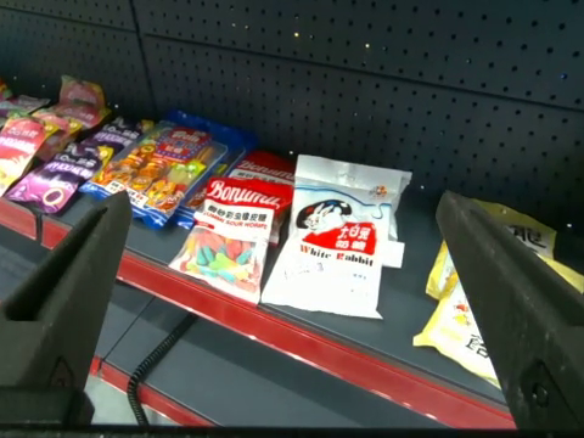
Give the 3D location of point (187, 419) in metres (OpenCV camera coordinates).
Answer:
(-0.208, 0.400, 0.777)

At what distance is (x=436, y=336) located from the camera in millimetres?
445

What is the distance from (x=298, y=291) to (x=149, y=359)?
19.93 inches

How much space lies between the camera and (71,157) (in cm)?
64.9

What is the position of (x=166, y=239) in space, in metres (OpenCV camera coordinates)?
(-0.176, 0.028, 0.543)

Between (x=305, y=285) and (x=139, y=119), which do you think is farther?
(x=139, y=119)

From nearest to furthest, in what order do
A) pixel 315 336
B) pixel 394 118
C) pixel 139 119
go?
pixel 315 336, pixel 394 118, pixel 139 119

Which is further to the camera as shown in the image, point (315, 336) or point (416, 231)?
point (416, 231)

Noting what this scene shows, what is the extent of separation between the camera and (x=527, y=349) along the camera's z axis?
0.295ft

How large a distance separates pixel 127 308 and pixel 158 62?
56.0 cm

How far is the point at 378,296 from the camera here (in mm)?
496

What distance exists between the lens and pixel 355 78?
560 mm

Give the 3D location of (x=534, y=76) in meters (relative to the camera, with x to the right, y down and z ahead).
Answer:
(0.276, -0.164, 0.485)

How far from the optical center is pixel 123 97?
759 millimetres

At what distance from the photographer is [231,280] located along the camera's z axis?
49.0 centimetres

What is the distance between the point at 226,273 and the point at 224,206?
100 millimetres

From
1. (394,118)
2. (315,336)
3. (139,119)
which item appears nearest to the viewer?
(315,336)

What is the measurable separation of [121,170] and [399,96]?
16.50 inches

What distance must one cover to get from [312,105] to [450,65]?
194mm

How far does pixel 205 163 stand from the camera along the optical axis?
0.615 metres

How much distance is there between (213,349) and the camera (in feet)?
2.788

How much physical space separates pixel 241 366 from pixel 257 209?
0.447 meters
